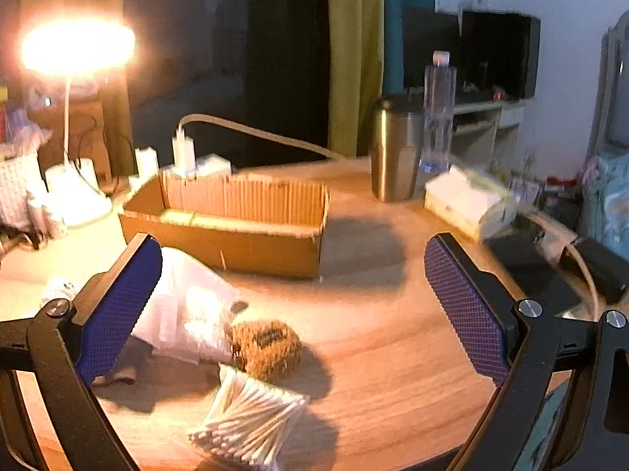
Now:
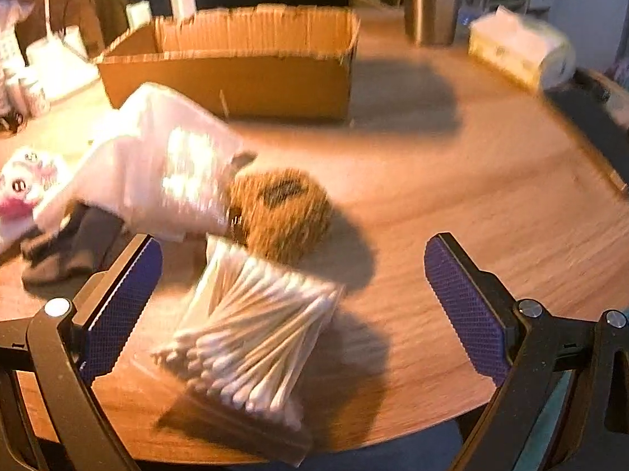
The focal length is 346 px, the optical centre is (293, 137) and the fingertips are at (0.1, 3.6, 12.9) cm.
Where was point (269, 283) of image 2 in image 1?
[262, 394]
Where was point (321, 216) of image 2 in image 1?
[295, 354]
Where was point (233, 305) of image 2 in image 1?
[240, 406]
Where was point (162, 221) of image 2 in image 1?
[185, 350]
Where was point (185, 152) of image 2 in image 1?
[200, 305]
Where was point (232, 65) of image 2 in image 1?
[231, 236]
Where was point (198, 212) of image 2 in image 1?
[212, 347]
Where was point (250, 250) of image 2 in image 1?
[248, 374]
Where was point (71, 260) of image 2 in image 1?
[118, 373]
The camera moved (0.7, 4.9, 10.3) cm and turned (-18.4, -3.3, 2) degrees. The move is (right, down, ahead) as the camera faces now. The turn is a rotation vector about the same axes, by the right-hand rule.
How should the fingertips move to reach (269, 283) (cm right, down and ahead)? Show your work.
In image 1: (262, 394)
Lens distortion: too large to triangulate
Depth: about 14.9 cm
Right of the camera: about -1.1 cm
Down from the camera: about 6.7 cm
Offset = (right, down, depth) - fingertips = (-1.1, 6.7, 14.9) - (0.1, 3.6, 12.9) = (-1.2, 3.1, 2.0) cm
Between the fingers? no
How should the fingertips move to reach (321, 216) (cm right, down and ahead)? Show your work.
In image 1: (295, 354)
Lens distortion: too large to triangulate
Depth: about 18.7 cm
Right of the camera: about 1.6 cm
Down from the camera: about 4.4 cm
Offset = (right, down, depth) - fingertips = (1.6, 4.4, 18.7) - (0.1, 3.6, 12.9) = (1.5, 0.8, 5.8) cm
Between the fingers? no
